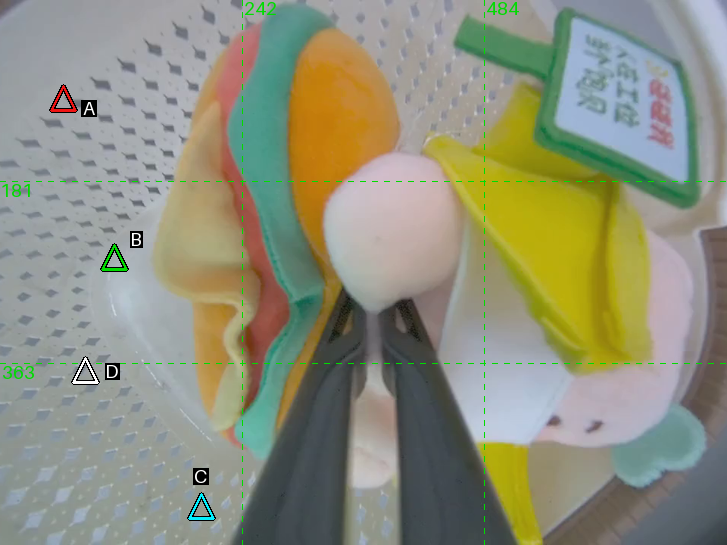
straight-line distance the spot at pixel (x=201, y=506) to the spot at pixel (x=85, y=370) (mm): 102
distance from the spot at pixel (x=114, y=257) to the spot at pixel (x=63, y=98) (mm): 126
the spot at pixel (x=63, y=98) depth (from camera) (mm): 149
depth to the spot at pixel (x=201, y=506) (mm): 213
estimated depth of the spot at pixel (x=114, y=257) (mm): 250
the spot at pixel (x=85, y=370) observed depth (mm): 219
